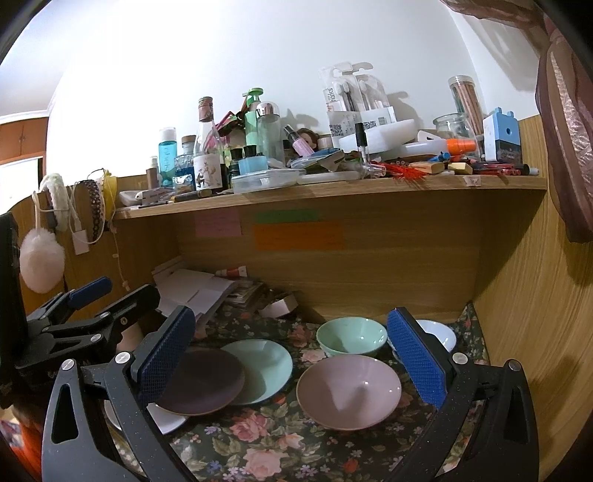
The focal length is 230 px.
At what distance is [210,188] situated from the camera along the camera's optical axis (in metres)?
0.33

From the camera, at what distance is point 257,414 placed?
0.983 ft

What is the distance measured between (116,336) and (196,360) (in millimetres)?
418

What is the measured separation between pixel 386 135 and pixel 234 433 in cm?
49.9

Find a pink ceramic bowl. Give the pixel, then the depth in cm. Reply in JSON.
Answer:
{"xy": [348, 389], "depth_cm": 32.8}

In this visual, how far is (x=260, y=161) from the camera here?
9.98 inches

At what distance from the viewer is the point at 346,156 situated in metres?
0.25

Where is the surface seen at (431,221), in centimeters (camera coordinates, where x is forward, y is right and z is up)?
(39.8, 28.5, 4.9)

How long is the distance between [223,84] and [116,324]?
593mm

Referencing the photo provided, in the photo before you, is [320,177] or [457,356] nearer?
[457,356]

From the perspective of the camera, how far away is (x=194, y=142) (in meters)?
0.35

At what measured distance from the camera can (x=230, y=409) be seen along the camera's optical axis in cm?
30.7

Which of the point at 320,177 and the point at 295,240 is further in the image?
the point at 295,240

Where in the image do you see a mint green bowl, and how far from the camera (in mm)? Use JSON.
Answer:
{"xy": [350, 336], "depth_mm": 483}

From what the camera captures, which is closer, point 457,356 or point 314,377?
point 457,356

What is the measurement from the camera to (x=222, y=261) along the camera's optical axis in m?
0.59

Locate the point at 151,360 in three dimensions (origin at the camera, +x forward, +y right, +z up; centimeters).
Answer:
(6.5, -5.1, -4.2)

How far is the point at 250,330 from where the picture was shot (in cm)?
46.5

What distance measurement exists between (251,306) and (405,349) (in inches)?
16.94
